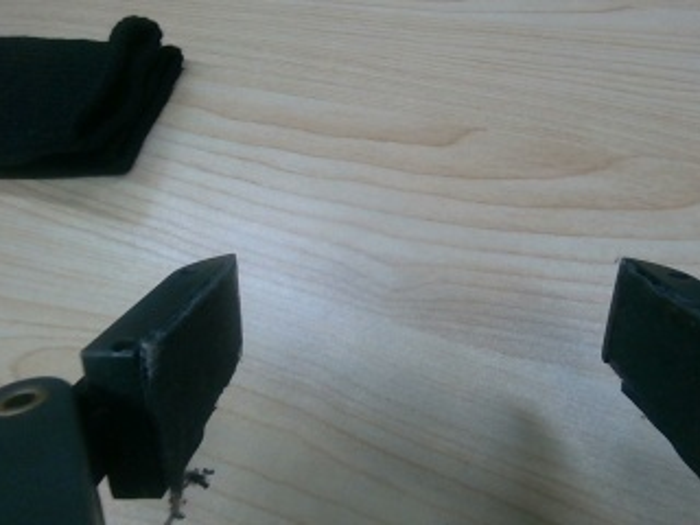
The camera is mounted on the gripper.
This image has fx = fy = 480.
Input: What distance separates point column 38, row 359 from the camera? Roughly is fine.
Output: about 14 centimeters
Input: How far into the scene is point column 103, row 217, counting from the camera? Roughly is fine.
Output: about 17 centimeters
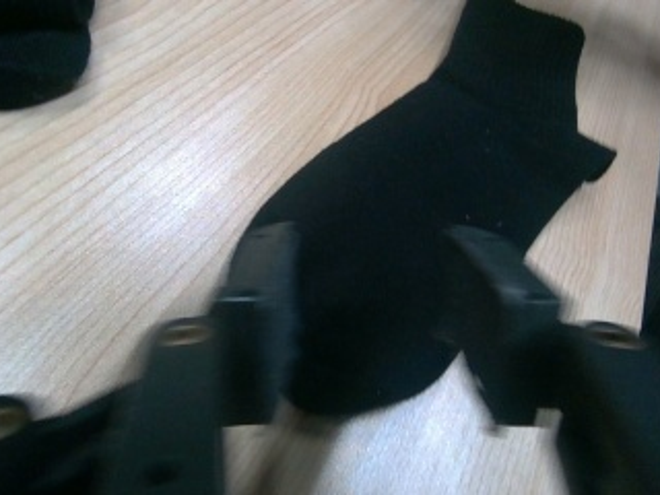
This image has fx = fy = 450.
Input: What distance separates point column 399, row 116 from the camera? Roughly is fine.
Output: about 19 centimeters
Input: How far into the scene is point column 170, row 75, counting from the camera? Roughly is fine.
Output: about 17 centimeters
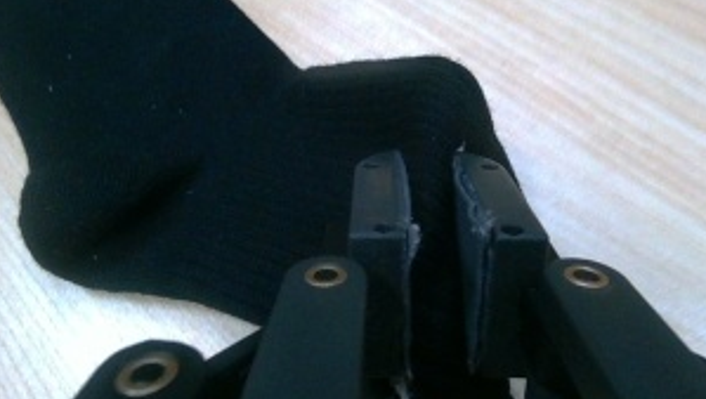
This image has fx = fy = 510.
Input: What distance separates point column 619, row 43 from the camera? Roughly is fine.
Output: about 15 centimeters
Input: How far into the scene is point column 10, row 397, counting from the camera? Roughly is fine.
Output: about 13 centimeters
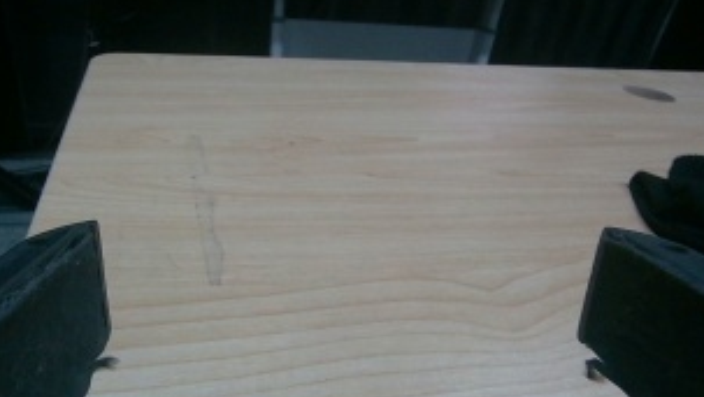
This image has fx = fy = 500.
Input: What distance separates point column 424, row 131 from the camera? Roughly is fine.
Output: about 38 centimeters
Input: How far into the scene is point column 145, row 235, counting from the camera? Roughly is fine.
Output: about 22 centimeters
